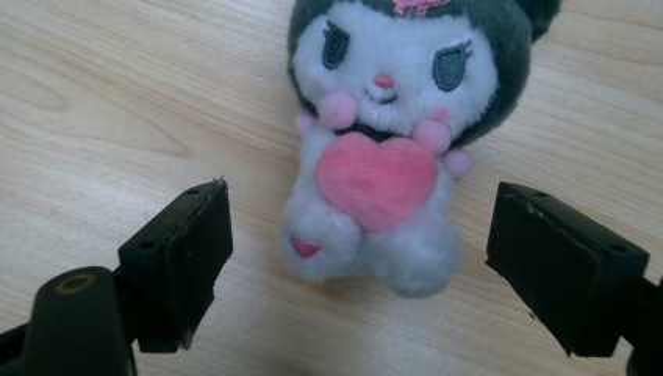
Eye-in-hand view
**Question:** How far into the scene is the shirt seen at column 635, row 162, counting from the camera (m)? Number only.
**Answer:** No shirt in view

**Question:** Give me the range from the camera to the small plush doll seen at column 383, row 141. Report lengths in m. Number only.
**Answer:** 0.091

